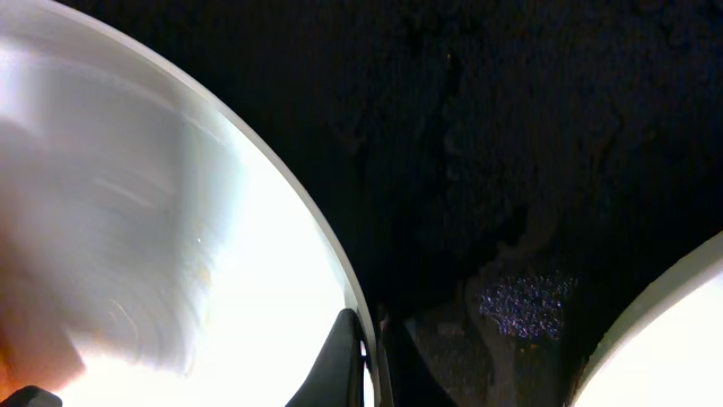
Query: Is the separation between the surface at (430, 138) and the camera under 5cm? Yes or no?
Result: No.
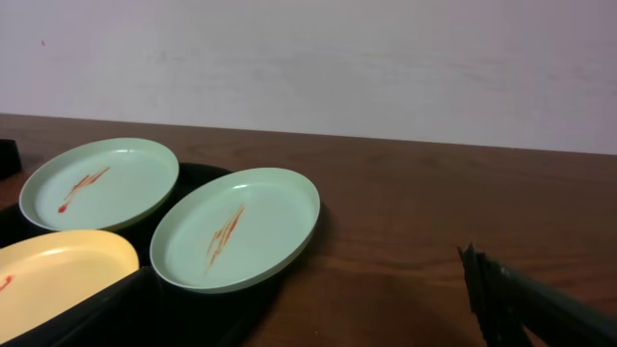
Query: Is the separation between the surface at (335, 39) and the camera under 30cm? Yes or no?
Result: No.
